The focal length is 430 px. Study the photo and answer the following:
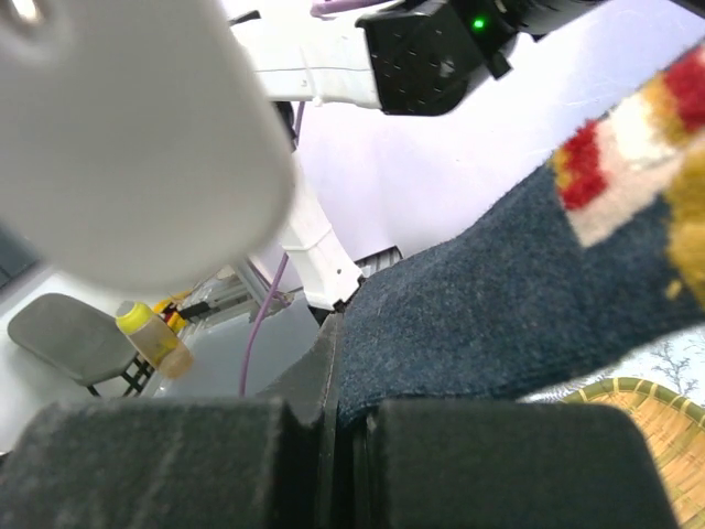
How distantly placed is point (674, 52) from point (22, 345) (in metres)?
2.469

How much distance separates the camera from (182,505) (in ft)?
0.098

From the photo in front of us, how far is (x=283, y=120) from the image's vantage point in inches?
16.77

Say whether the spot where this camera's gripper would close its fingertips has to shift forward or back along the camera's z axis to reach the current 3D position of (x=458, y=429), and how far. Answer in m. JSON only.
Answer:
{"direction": "back", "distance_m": 0.116}

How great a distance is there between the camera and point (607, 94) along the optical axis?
0.694 metres

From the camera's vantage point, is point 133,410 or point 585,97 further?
point 585,97

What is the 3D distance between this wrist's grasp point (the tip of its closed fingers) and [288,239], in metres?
0.356

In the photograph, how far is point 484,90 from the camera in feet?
2.322

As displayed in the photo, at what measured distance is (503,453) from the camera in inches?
1.26

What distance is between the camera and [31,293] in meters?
2.176

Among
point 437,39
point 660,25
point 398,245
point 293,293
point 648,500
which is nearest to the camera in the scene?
point 648,500

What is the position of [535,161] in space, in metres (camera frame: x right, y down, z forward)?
(0.323, -0.190, 0.759)

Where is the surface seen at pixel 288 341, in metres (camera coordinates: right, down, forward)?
(-0.119, 0.131, 0.794)

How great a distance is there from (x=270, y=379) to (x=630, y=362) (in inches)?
20.32

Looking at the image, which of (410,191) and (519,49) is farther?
(410,191)

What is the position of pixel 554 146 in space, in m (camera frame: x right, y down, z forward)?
(0.349, -0.213, 0.743)

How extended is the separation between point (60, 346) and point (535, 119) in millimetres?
2247

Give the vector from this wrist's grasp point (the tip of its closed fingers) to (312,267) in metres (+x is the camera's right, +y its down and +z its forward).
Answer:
(-0.045, -0.022, 0.351)

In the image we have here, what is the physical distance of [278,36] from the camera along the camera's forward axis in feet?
1.019

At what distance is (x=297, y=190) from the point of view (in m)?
0.469

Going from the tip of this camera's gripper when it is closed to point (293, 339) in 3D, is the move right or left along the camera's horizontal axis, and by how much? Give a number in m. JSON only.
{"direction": "left", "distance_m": 0.107}

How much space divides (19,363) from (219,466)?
8.494ft

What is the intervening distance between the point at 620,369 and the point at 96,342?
2.366 meters

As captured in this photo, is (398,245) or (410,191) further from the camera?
(398,245)

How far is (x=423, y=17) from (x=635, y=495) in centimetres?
24.2

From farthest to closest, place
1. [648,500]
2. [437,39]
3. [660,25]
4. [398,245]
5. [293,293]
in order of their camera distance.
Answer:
[293,293] → [398,245] → [660,25] → [437,39] → [648,500]

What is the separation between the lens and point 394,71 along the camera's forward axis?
25.3 centimetres
